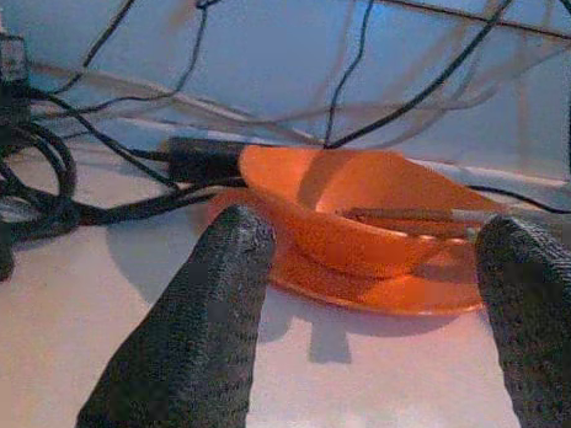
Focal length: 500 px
**Question:** Which is farther from the spot the photo was taken from, point (129, 380) or point (529, 105)?
**Answer:** Point (529, 105).

**Question:** Which is farther from the spot the photo was taken from, point (119, 213) or point (459, 219)?
**Answer:** Point (119, 213).

**Question:** Which is farther from the spot the photo was taken from, point (342, 278) or point (539, 352)?
**Answer:** Point (342, 278).

**Question:** How far is point (439, 32) away from point (459, 219)?
**Answer:** 25.8 cm.

**Question:** Depth estimate for point (439, 32), please.
**Answer:** 49.2 cm.

